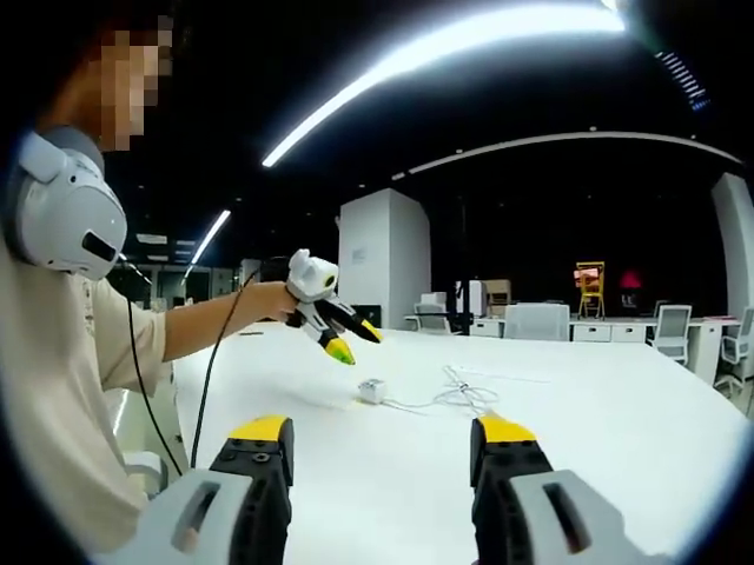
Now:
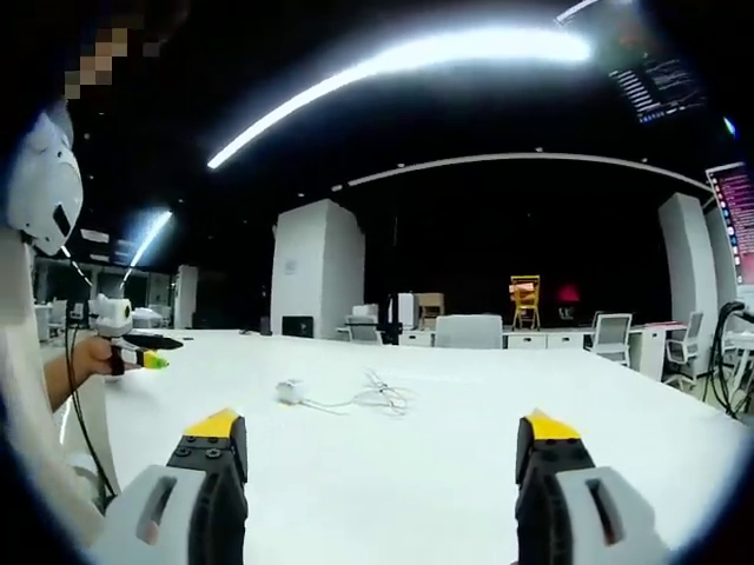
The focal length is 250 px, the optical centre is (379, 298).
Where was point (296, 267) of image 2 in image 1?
[362, 257]
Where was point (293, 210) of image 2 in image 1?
[355, 200]
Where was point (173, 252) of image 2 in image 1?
[235, 248]
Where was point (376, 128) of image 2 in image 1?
[429, 115]
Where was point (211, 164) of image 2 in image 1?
[266, 163]
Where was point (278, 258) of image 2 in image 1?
[343, 248]
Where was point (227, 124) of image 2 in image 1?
[277, 123]
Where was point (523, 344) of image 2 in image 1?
[589, 335]
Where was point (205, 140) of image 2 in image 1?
[257, 141]
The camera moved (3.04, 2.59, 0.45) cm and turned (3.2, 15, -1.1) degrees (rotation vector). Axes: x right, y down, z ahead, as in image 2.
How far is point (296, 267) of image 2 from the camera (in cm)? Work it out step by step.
In image 1: (362, 257)
Lens distortion: small
Corrected for the turn = (362, 257) rotated by (-3.2, -15, 1.1) degrees = (295, 269)
Shift in y = 269 - 267 = 2 px, too small to triangulate
Depth by eye ≈ 327.8 cm
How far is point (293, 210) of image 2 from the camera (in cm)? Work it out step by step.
In image 1: (355, 200)
Lens distortion: too large to triangulate
Depth by eye ≈ 339.4 cm
